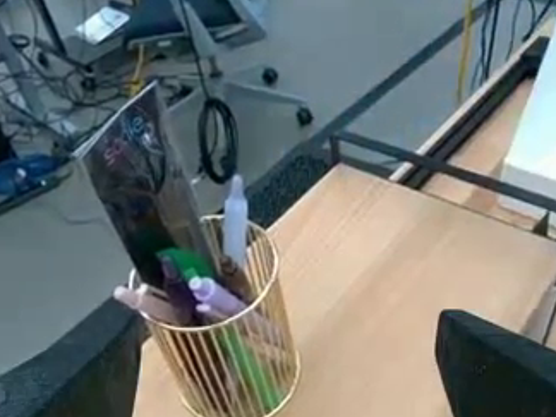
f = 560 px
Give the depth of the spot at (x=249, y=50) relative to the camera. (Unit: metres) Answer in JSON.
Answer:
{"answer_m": 2.815}
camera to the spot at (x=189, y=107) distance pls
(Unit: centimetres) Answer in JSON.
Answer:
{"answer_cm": 243.2}
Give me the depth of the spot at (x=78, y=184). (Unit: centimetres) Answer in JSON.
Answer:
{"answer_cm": 222.0}
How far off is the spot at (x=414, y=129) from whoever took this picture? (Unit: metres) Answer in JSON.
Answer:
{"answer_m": 2.147}
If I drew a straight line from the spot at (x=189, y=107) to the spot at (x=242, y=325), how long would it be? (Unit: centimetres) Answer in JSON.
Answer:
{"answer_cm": 224.1}
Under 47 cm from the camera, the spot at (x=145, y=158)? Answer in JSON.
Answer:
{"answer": true}
